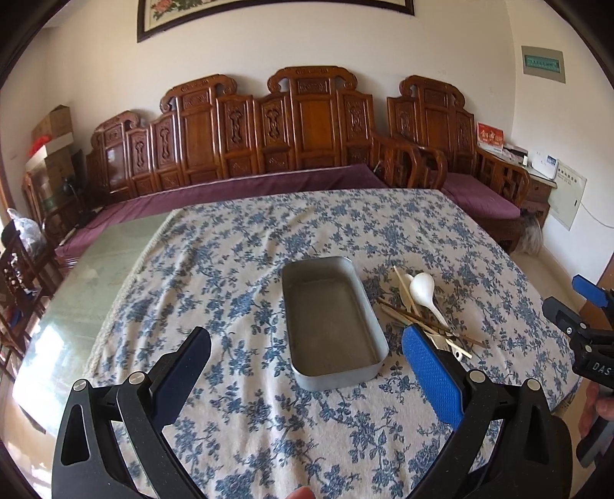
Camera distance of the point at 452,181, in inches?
Looks like 43.0 inches.
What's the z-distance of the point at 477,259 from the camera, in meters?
Looks like 0.467 meters.
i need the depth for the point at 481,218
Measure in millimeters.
It's roughly 885 millimeters from the lens.
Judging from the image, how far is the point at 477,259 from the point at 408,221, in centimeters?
About 21.8 centimeters, straight-line.
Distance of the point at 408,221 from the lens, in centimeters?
60.1 centimeters.
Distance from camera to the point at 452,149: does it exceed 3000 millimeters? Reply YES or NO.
NO
